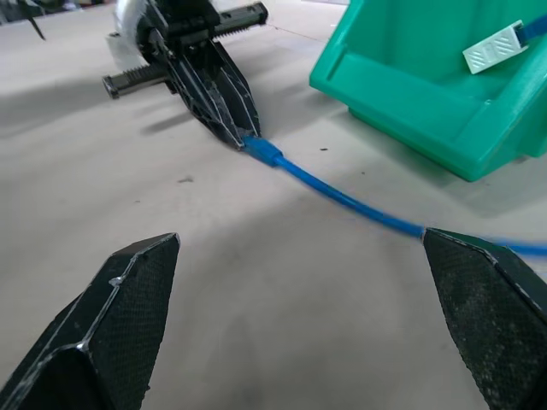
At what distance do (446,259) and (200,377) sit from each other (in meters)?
0.074

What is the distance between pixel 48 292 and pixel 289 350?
0.093 m

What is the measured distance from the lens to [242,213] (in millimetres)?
151

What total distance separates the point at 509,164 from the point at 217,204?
0.138 meters

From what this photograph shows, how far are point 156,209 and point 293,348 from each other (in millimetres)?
94

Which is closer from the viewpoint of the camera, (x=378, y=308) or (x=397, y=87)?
(x=378, y=308)

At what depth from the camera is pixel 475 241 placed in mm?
79

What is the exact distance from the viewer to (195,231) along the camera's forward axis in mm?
146

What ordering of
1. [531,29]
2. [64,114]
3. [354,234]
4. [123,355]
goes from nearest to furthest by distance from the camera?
[123,355], [354,234], [531,29], [64,114]

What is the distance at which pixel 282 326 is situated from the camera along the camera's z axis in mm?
107

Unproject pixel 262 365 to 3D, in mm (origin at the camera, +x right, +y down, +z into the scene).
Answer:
(-2, 47, 98)

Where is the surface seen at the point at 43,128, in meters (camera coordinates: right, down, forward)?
(-0.164, -0.056, 0.242)

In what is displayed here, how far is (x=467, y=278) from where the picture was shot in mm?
77

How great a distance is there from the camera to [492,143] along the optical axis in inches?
4.83

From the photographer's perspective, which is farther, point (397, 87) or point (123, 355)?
point (397, 87)

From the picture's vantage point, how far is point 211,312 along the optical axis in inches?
4.37

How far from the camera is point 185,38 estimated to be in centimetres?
19.0

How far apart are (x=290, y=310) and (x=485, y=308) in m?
0.058

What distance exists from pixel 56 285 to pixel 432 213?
15.1 cm

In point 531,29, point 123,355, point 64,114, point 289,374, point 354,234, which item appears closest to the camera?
point 123,355

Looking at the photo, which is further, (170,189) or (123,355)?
(170,189)

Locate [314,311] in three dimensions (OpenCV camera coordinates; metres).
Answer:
(0.015, 0.035, 0.110)

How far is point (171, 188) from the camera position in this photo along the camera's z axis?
171 mm
